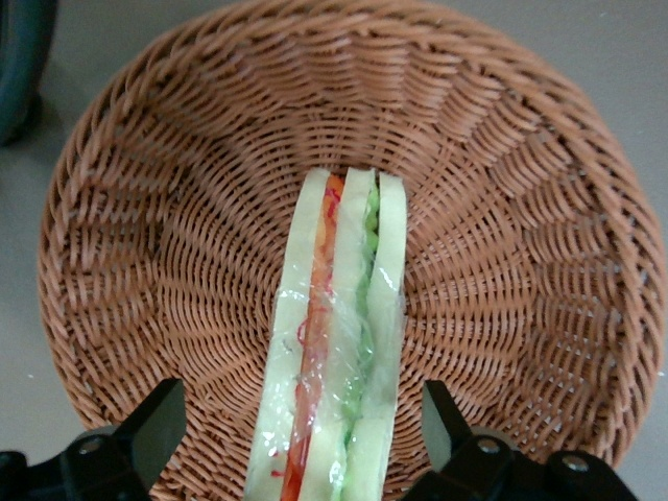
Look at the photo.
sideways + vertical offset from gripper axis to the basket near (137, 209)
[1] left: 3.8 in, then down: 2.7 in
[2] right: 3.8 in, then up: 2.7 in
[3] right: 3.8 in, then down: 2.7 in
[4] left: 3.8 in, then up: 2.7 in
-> 4
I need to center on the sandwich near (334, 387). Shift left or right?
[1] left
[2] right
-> 2
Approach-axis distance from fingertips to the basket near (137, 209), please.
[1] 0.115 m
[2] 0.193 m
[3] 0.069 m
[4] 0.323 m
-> 3
